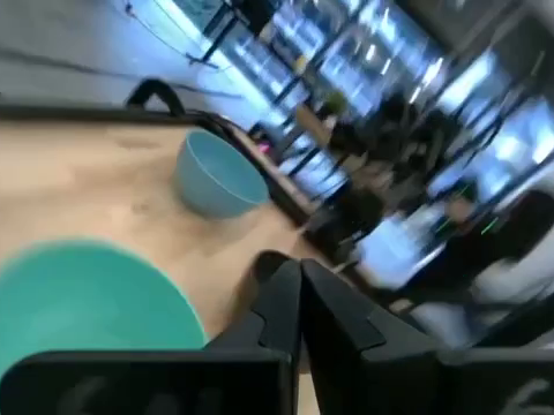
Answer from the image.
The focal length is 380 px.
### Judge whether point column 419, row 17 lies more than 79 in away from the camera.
yep

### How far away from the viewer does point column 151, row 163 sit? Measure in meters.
0.552 m

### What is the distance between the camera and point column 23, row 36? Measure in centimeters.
218.6 cm

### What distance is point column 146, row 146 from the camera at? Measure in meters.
0.573 m

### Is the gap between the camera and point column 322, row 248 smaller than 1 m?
yep

